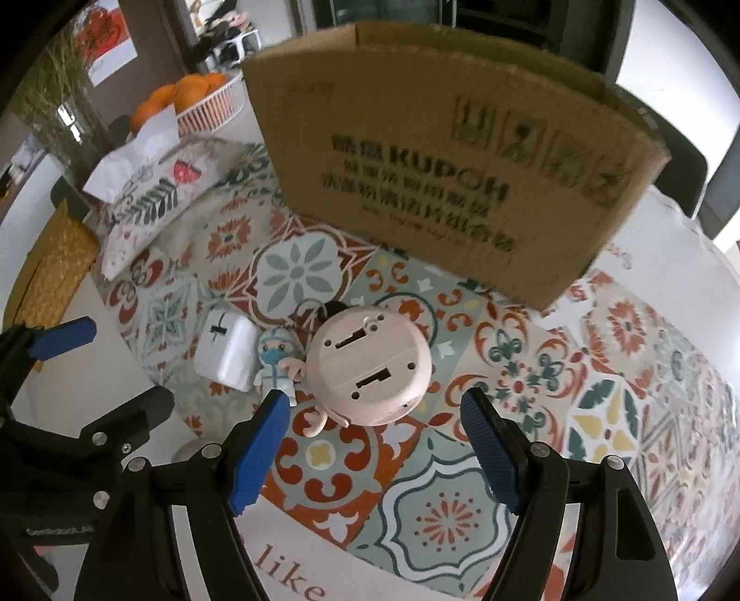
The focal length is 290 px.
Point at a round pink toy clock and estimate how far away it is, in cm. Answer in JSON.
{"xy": [370, 365], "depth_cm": 15.0}
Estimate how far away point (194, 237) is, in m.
0.251
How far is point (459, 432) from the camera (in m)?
0.163
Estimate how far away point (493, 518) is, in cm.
13.7
